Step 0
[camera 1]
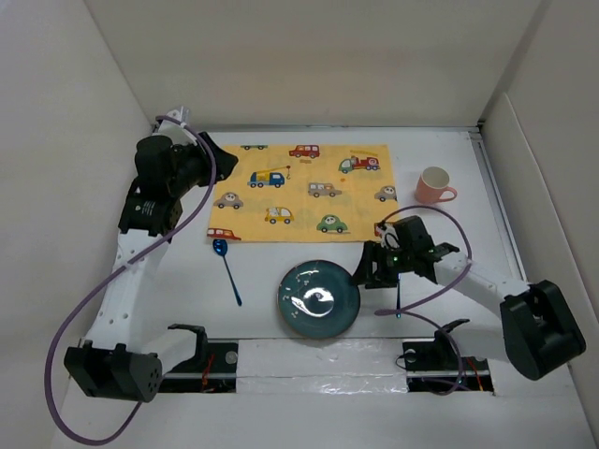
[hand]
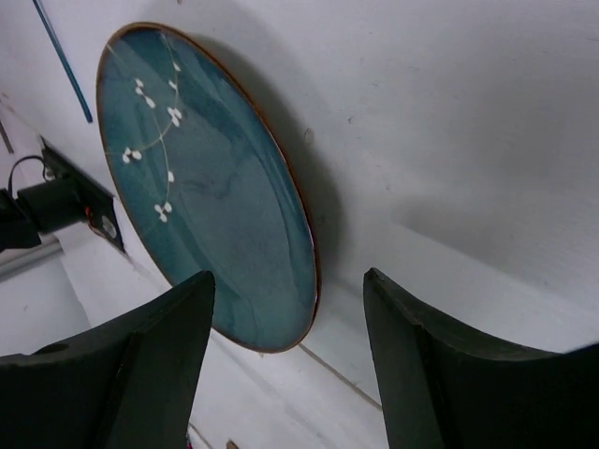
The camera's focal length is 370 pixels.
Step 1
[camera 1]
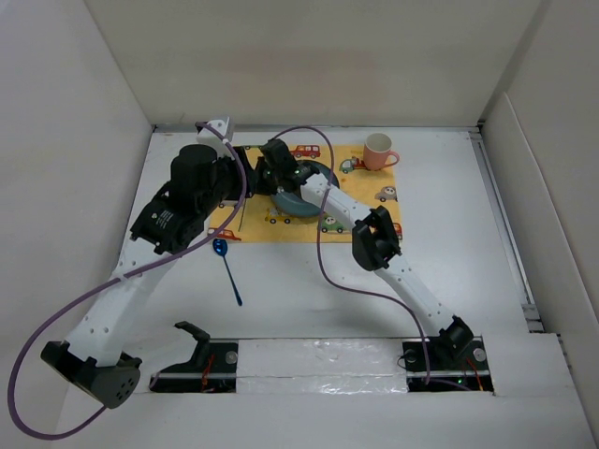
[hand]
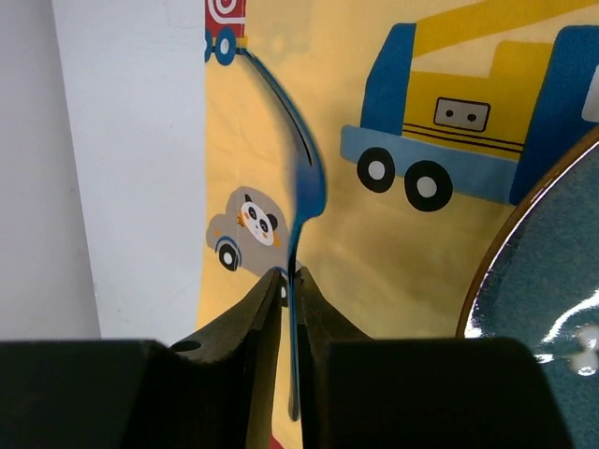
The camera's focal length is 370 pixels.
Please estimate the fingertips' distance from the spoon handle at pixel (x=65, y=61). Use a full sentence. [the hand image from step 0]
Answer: The separation between the fingertips and the spoon handle at pixel (x=65, y=61) measures 33.7 centimetres.
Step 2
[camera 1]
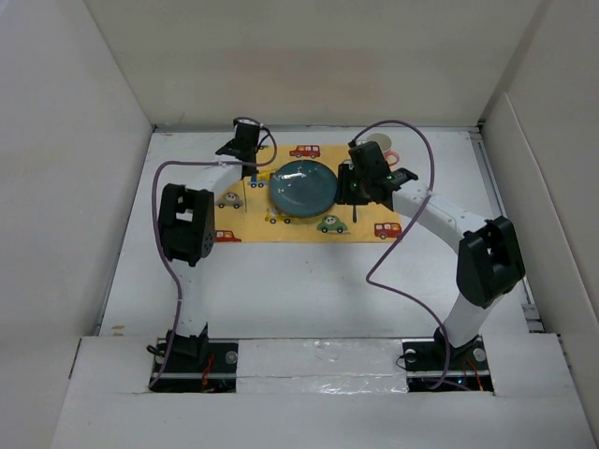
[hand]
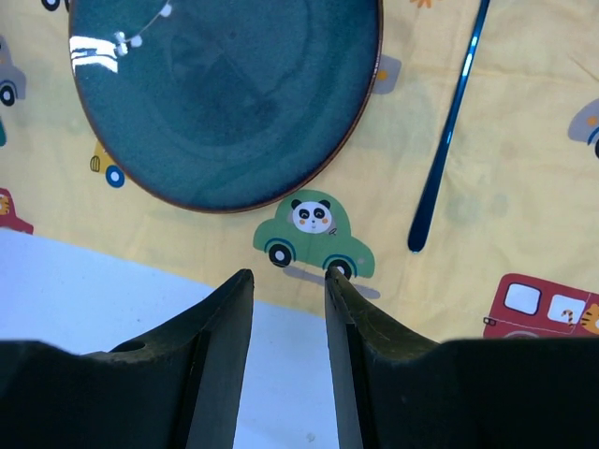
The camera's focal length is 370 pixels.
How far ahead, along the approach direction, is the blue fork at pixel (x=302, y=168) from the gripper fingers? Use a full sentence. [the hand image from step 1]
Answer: The axial distance from the jaws to the blue fork at pixel (x=302, y=168) is 5.2 centimetres.
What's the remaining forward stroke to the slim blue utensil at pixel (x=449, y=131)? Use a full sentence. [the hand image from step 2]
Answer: The along-axis distance from the fingertips to the slim blue utensil at pixel (x=449, y=131) works out to 10.7 centimetres.
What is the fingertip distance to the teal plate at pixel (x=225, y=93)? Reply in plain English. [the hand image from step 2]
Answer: Straight-line range from the fingertips to the teal plate at pixel (x=225, y=93): 15.9 centimetres.
